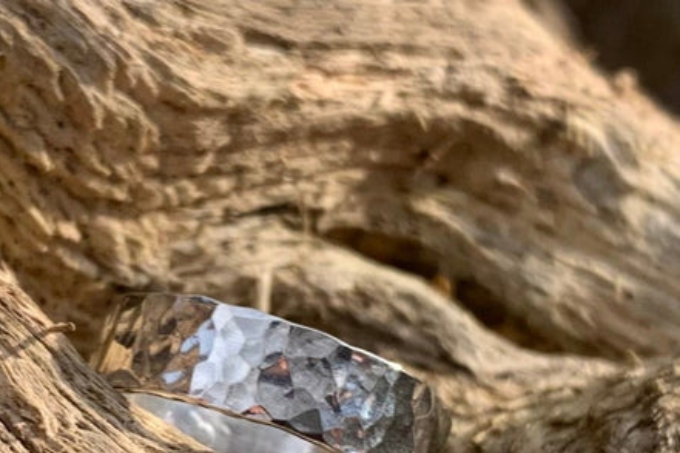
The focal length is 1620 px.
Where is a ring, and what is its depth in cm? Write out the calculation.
Location: (272, 392)
Opposite edges: (105, 333), (438, 447)
Size in the image = √((438 - 105)² + (447 - 333)²) = 352 px
True size ≈ 2.0 cm
Distance = focal length · true size / size in the image = 1620 · 2.0 / 352 = 9.2 cm
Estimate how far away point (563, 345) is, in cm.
11.5
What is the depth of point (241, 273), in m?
0.105
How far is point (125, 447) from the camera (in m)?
0.085
